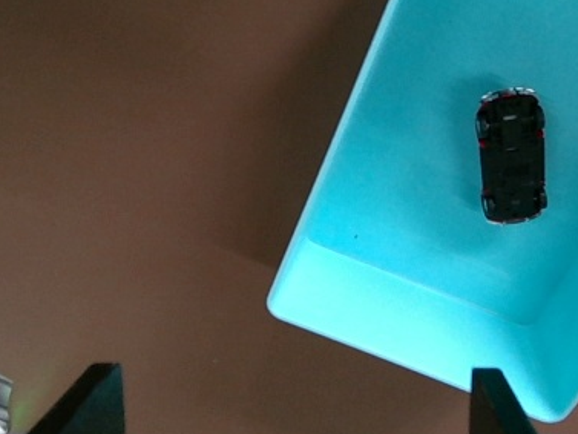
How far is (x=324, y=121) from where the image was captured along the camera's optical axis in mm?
471

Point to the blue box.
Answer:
[353,140]

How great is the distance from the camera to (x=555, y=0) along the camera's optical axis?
396 millimetres

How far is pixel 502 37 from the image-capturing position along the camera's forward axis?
1.360 feet

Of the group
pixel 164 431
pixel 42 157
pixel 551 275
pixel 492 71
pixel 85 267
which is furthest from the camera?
pixel 164 431

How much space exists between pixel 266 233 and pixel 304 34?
0.590ft

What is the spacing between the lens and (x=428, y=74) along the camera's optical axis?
437 millimetres

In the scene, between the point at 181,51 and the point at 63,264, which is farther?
the point at 63,264

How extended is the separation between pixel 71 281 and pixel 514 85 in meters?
0.443

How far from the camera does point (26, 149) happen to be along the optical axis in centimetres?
53.5

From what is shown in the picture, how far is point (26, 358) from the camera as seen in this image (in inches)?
25.83

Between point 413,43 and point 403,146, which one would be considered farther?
point 403,146

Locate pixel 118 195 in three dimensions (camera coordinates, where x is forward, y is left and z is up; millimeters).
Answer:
(541, 150, 20)

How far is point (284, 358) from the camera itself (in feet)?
1.950

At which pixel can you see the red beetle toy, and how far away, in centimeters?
(509,158), 42.8 centimeters

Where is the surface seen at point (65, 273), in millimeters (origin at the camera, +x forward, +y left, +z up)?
(593, 213, -53)

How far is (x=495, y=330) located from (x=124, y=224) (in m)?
0.343

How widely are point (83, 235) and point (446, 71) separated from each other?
1.176 feet

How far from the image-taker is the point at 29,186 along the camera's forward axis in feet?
1.815
